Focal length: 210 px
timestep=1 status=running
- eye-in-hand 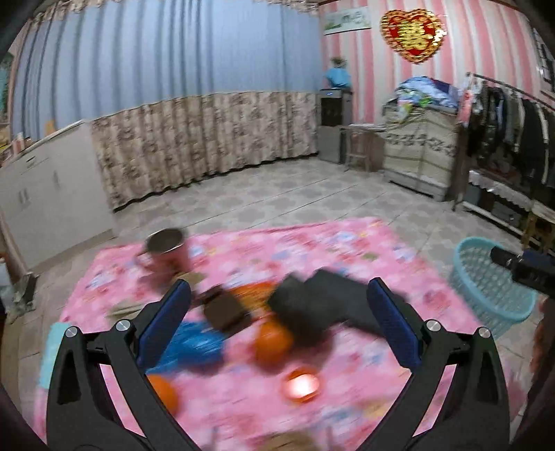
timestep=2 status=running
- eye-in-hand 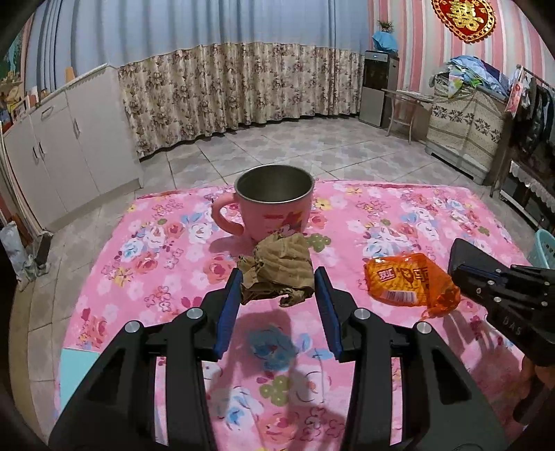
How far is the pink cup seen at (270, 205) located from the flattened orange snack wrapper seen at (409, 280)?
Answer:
about 16.0cm
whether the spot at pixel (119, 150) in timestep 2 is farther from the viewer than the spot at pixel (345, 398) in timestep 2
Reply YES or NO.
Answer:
YES
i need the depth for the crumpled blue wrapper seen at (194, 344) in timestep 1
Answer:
about 19.6cm
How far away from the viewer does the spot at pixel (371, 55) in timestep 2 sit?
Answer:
about 188.6cm
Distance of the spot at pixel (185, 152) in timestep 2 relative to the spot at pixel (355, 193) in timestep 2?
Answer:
about 179.2cm
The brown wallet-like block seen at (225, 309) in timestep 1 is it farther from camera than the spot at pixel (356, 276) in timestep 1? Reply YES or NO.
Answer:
NO
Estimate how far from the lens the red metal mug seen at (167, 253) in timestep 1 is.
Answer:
about 29.1cm
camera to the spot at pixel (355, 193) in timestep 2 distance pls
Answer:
about 31.0cm
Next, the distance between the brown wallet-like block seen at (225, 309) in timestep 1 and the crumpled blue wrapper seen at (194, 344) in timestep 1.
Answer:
about 7.1cm
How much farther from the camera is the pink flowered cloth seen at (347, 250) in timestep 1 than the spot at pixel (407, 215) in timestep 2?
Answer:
11.8cm
